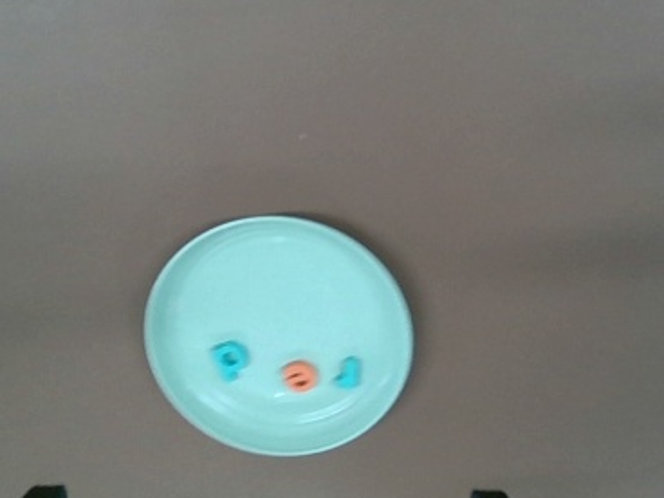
Is point (x=536, y=150) or point (x=442, y=426) the nearer one? -> Point (x=536, y=150)
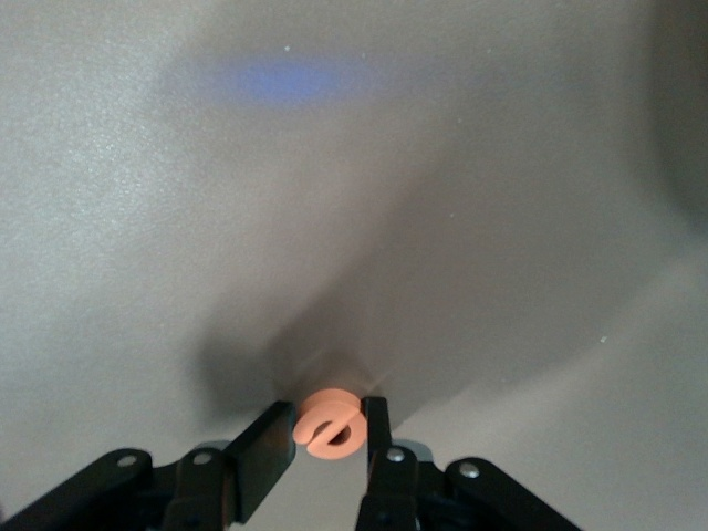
Is point (x=352, y=481) or point (x=620, y=510) the nearer one? -> Point (x=352, y=481)
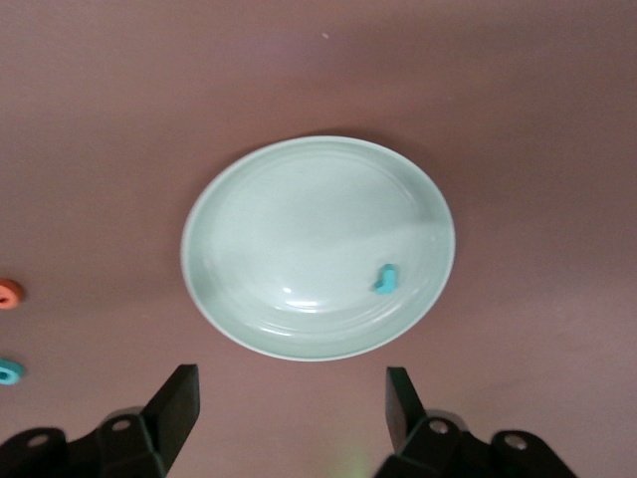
Is point (x=34, y=64) or point (x=415, y=236) the nearer one? -> Point (x=34, y=64)
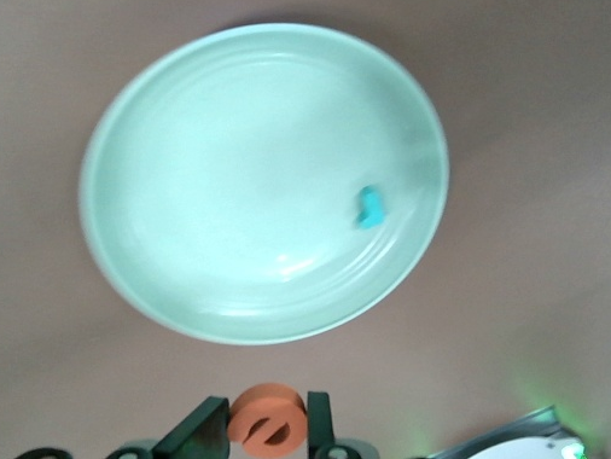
Is point (x=12, y=441) or point (x=59, y=96) the nearer one? -> Point (x=59, y=96)
